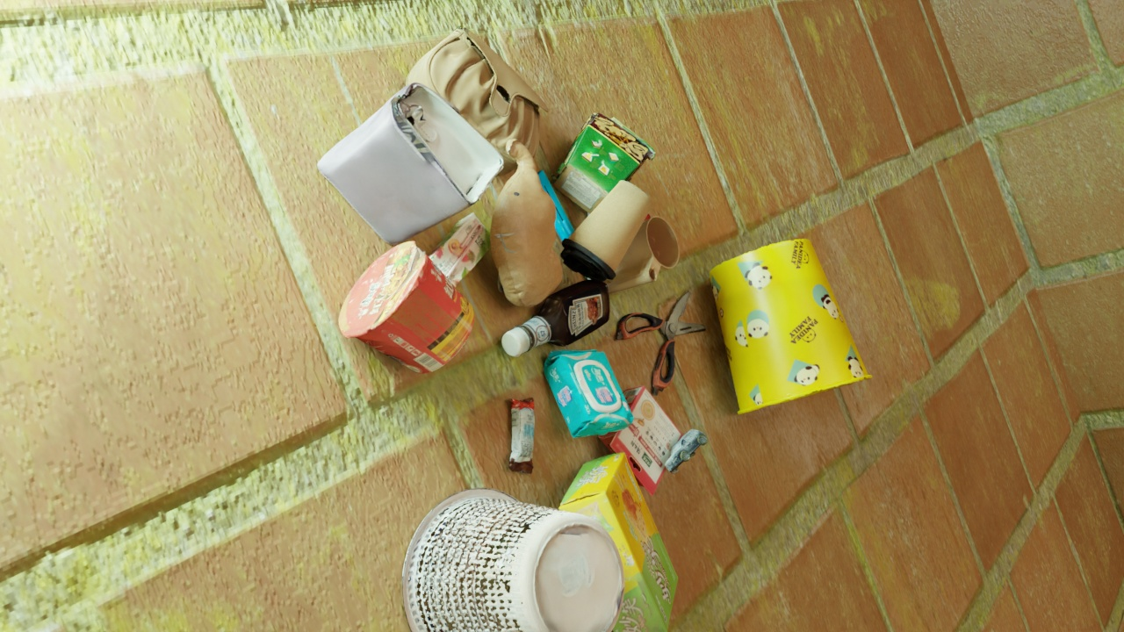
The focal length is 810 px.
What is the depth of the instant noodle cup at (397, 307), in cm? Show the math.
Edge pixels: (363, 272), (450, 360)
Real size ≈ 14.8 cm
Size in the image = √((450 − 363)² + (360 − 272)²) = 124 px
Distance from the camera = focal length × real size ÷ size in the image = 810 × 14.8 ÷ 124 = 96.7 cm
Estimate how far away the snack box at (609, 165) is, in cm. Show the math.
Edge pixels: (629, 129), (572, 201)
Real size ≈ 14.2 cm
Size in the image = √((629 − 572)² + (201 − 129)²) = 92 px
Distance from the camera = focal length × real size ÷ size in the image = 810 × 14.2 ÷ 92 = 125.0 cm
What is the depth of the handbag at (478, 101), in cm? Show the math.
Edge pixels: (423, 55), (538, 156)
Real size ≈ 21.4 cm
Size in the image = √((538 − 423)² + (156 − 55)²) = 153 px
Distance from the camera = focal length × real size ÷ size in the image = 810 × 21.4 ÷ 153 = 113.3 cm
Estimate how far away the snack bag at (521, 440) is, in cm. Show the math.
Edge pixels: (523, 399), (520, 472)
Real size ≈ 9.9 cm
Size in the image = √((523 − 520)² + (472 − 399)²) = 73 px
Distance from the camera = focal length × real size ÷ size in the image = 810 × 9.9 ÷ 73 = 109.8 cm
